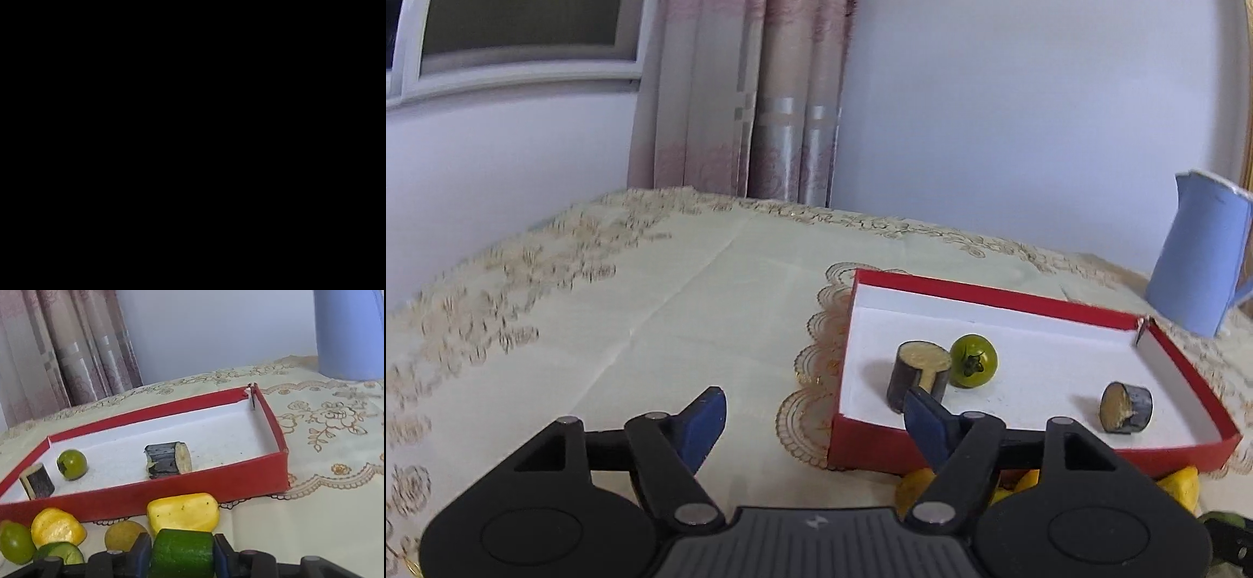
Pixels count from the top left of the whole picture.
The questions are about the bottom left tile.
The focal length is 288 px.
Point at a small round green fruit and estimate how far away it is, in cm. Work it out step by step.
Pixel: (71, 464)
Endpoints: (67, 449), (78, 479)
Apparent span = √((78 - 67)² + (479 - 449)²) = 32 px
Actual span ≈ 3.7 cm
Depth = focal length × actual span / apparent span = 288 × 3.7 / 32 = 33.3 cm
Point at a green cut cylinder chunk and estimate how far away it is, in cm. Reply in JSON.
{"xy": [181, 558], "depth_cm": 12.4}
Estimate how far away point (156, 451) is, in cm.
25.8
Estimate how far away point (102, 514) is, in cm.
23.7
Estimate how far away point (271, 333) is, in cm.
99.9
